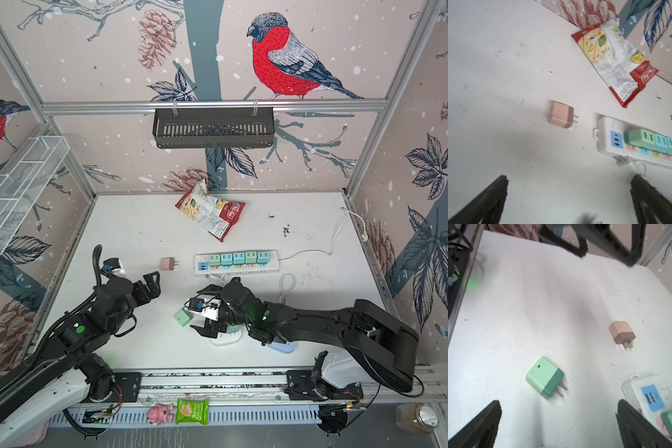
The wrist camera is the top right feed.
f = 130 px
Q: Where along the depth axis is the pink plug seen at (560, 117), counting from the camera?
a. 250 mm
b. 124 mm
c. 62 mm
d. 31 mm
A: a. 250 mm
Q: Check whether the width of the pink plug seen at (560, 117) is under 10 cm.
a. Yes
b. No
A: a. Yes
